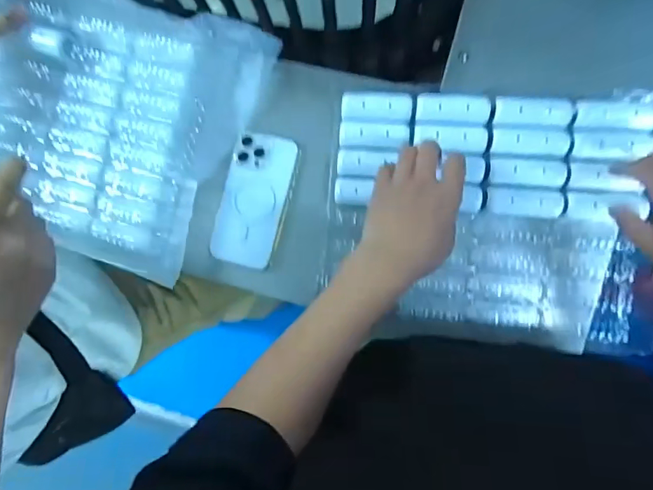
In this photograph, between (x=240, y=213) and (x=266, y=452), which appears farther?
(x=240, y=213)

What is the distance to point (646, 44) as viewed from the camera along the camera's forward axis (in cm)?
55.8

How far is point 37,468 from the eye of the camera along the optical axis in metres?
0.53

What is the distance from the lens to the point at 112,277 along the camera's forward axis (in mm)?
608

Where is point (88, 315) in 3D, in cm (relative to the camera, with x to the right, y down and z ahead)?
(-27.5, 8.1, 51.3)

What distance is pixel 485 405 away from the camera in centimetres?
54.7

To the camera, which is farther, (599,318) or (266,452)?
(599,318)

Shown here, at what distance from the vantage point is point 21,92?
51.9cm

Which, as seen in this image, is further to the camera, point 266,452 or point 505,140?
point 505,140

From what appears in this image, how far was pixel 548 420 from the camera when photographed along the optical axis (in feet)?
1.68

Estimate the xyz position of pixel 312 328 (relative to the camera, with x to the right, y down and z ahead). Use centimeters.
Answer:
(-1.2, 6.6, 37.3)

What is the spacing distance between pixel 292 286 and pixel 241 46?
0.979 ft

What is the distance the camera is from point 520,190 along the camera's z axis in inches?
20.26

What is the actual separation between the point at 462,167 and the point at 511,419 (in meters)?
0.29

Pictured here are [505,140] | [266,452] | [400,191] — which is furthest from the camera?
[505,140]

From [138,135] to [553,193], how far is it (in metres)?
0.47

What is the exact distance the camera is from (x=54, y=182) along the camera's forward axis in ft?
1.77

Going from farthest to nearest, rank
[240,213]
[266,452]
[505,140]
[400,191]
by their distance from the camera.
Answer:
[240,213]
[505,140]
[400,191]
[266,452]

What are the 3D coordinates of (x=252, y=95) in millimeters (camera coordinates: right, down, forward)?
(-92, -184, 565)

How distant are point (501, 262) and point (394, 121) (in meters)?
0.20

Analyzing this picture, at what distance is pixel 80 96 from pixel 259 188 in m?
0.25

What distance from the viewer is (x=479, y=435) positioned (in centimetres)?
54.2

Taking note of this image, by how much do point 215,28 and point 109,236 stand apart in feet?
0.89
